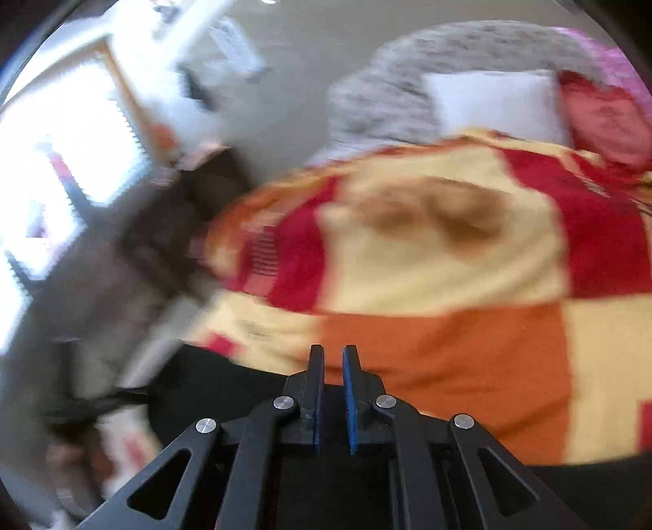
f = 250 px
**Give the depth of the black pants @ column 228, row 387 relative to the camera.
[A] 0.583 m
[B] 0.228 m
[C] 0.932 m
[D] 0.364 m**
[B]

**Quick one: depth of the spot at pixel column 483, row 100?
[A] 0.414 m
[B] 0.228 m**
[A]

**the spot at pixel column 305, row 403 vs the spot at pixel column 210, row 341, which is further away
[A] the spot at pixel column 305, row 403
[B] the spot at pixel column 210, row 341**
[B]

**Compared with the spot at pixel column 407, row 196, is the spot at pixel column 276, row 137 closer to the camera?
[A] Yes
[B] No**
[B]

**depth from camera for the spot at pixel column 481, row 223
[A] 0.322 m
[B] 0.188 m
[C] 0.552 m**
[B]

